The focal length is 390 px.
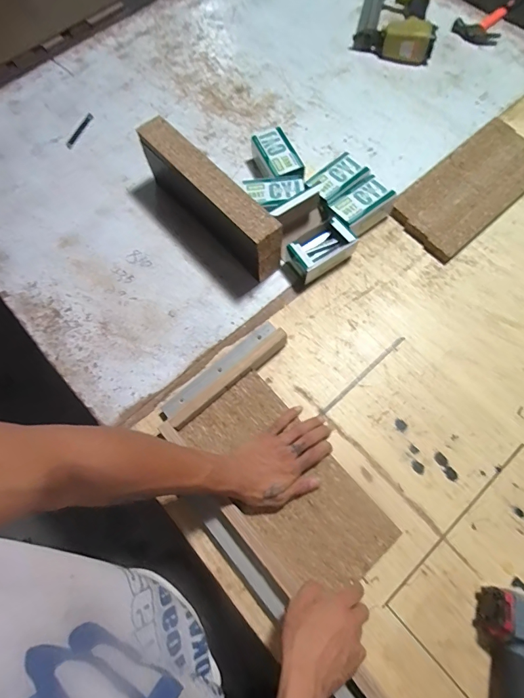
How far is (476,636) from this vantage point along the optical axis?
49.9 cm

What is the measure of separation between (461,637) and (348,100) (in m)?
0.953

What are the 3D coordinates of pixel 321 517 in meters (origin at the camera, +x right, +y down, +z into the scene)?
(0.082, 0.233, 0.534)

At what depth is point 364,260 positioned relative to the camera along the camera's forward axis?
691 millimetres

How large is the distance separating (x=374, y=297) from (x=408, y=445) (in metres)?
0.251

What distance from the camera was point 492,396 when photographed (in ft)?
1.973

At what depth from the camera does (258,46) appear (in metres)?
0.865

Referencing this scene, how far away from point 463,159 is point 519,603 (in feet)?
2.364

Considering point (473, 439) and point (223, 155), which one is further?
point (223, 155)

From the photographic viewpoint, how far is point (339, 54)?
845 millimetres

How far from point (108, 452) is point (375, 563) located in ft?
1.314

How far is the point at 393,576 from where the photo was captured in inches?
20.69

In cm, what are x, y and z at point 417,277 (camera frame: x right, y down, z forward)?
(27.3, -12.5, 67.8)

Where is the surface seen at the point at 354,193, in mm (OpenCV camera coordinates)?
(162, -271, 677)

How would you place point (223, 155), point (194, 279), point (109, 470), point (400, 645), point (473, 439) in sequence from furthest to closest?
point (223, 155) → point (194, 279) → point (473, 439) → point (400, 645) → point (109, 470)

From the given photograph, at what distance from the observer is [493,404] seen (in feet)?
1.961

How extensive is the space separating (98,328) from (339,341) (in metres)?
0.406

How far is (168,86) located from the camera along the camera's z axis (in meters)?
0.825

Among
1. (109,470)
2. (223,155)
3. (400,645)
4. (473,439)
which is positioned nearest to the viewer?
(109,470)

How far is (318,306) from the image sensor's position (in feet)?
2.182

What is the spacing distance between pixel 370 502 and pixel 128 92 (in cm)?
92.7

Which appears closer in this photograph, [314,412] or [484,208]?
[314,412]

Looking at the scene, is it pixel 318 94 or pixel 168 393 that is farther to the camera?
pixel 318 94
